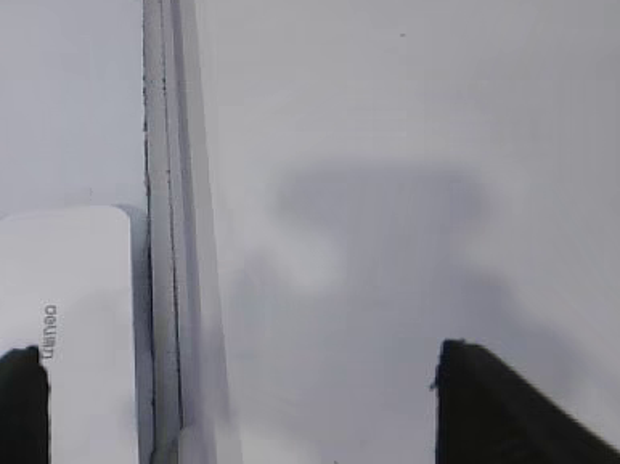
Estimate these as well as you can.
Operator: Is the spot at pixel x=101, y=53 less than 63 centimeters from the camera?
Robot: yes
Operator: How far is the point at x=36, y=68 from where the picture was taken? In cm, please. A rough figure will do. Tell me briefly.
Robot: 43 centimeters from the camera.
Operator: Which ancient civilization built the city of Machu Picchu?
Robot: The Inca civilization built Machu Picchu.
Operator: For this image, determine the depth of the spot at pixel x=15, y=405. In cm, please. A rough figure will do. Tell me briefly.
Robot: Somewhere near 10 centimeters.
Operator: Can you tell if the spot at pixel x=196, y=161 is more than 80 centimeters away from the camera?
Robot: no
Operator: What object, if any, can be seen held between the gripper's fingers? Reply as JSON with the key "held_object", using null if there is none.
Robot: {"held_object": null}
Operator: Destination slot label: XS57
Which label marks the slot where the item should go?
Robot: XS57
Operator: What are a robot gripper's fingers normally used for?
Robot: Grasping and holding objects
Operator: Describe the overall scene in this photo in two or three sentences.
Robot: A pale, smooth surface fills most of the view, with a soft grey shadow across it. A narrow strip with dark seams runs up the left side, beside a white object with a rounded corner and small printed lettering. Dark shapes, likely gripper fingers, poke in at the bottom left and bottom right.
